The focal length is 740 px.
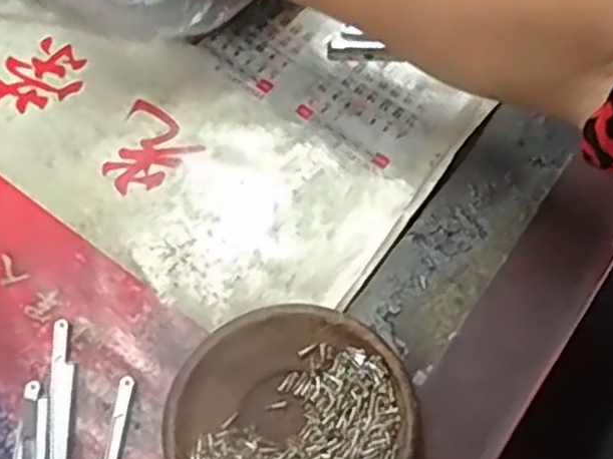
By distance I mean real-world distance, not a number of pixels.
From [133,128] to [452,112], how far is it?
0.593 feet

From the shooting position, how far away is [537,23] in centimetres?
29.3

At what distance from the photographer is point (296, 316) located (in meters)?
0.372

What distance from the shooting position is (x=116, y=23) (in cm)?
38.6

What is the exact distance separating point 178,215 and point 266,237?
5.0cm

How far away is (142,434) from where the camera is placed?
1.225ft

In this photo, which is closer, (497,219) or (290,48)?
(497,219)

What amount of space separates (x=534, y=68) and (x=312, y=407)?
0.189 metres

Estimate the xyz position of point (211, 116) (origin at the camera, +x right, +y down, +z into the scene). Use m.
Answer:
(-0.054, -0.064, 0.429)

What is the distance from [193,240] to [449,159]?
0.147 m

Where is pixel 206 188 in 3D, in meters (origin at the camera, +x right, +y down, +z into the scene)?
(-0.055, -0.022, 0.415)

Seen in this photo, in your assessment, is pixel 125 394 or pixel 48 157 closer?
pixel 125 394

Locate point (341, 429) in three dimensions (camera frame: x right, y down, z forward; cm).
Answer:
(1.7, 9.6, 35.8)

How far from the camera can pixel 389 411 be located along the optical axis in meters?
0.355

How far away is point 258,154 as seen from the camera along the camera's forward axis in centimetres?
42.0

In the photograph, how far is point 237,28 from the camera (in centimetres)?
44.8

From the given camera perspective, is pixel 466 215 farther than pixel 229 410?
Yes

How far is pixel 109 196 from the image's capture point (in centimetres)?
41.6

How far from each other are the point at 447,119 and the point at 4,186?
248 mm

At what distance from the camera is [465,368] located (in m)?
0.374

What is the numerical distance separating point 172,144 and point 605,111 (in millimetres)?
236
